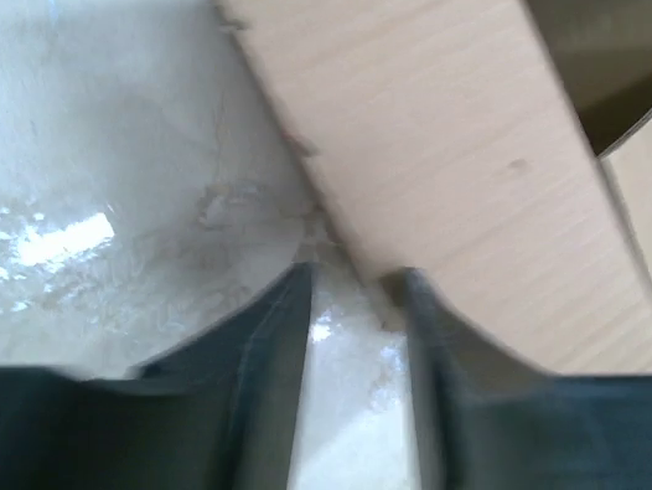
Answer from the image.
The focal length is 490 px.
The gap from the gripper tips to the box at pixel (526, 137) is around 70 millimetres.
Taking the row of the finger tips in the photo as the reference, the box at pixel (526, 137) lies above it.
